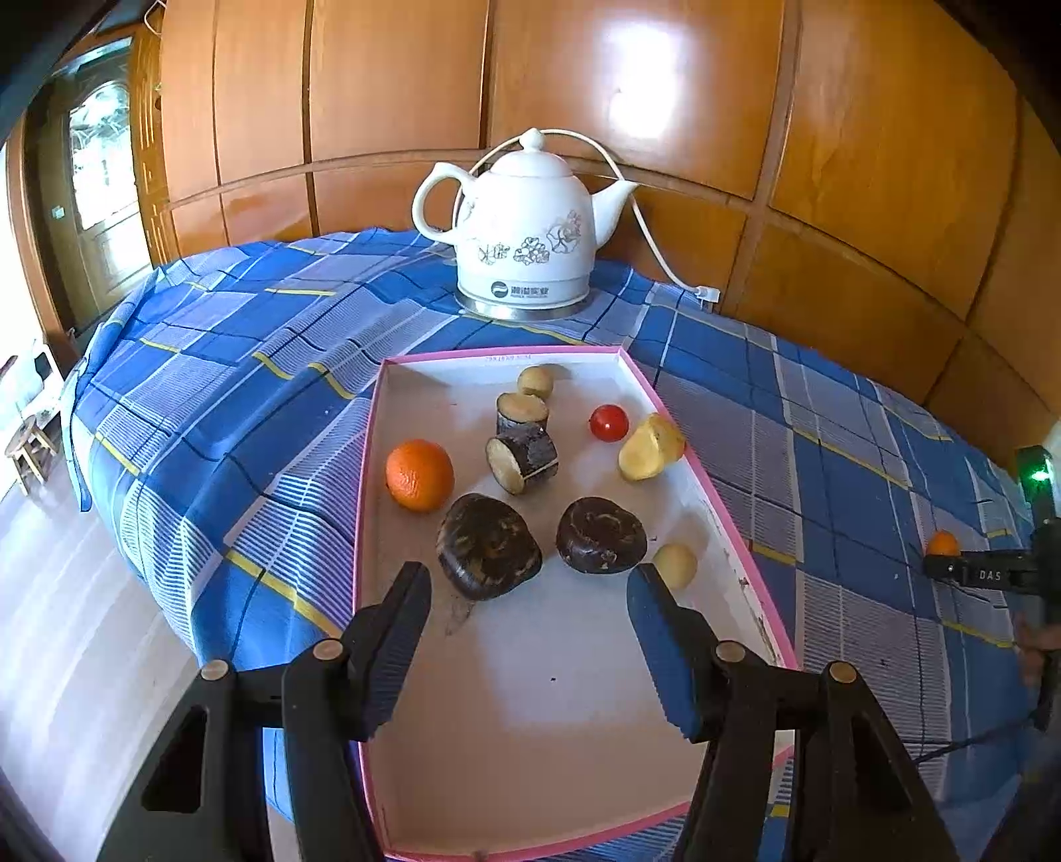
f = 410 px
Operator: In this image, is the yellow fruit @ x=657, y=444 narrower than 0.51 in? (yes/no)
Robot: no
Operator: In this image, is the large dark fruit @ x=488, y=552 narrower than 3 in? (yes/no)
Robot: yes
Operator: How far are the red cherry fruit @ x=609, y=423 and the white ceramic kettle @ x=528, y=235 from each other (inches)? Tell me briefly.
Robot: They're about 8.2 in apart.
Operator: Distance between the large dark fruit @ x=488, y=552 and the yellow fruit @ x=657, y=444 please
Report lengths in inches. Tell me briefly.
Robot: Estimated: 4.4 in.
